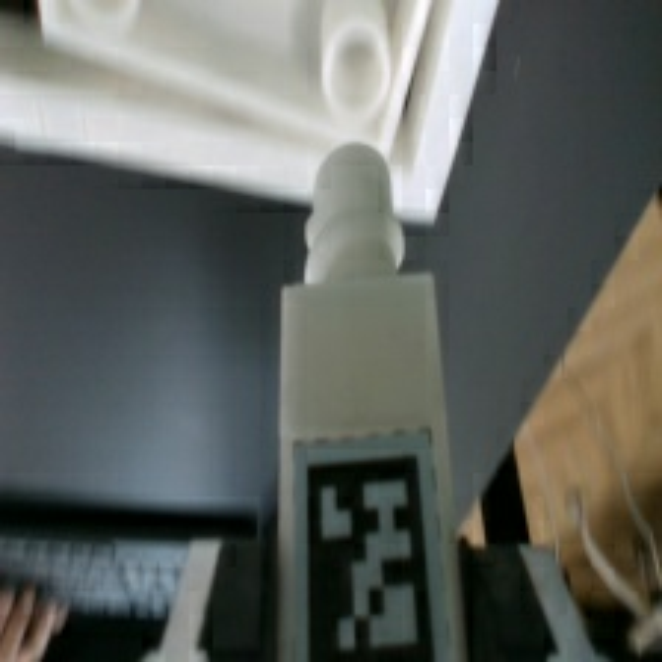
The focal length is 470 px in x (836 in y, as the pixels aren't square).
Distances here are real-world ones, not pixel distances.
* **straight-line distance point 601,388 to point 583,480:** 14in.
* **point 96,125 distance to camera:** 9in.
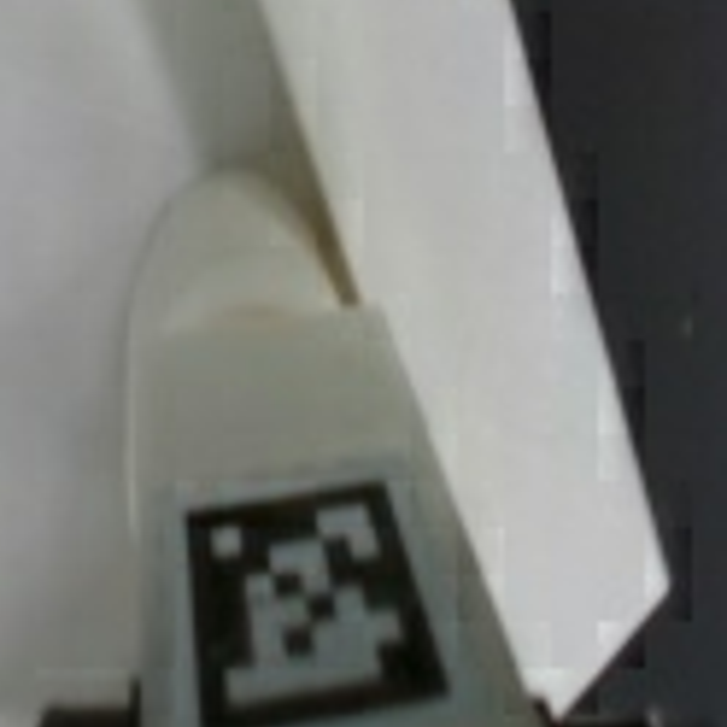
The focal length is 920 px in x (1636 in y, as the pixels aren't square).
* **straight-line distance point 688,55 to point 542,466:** 2in.
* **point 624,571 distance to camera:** 5in.
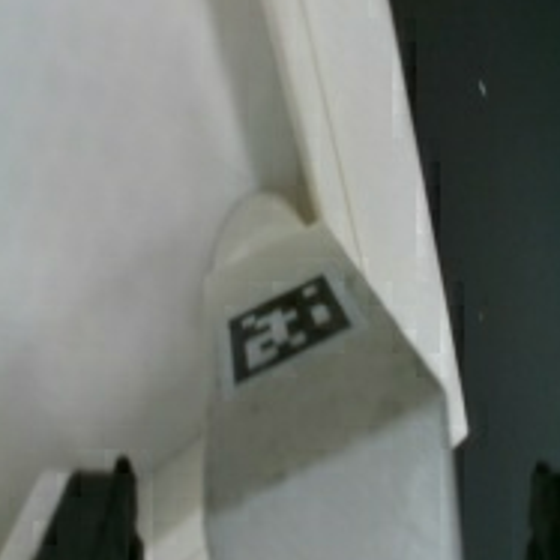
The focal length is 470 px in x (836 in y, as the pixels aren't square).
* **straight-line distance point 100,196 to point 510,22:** 5in.
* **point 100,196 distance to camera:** 6in.
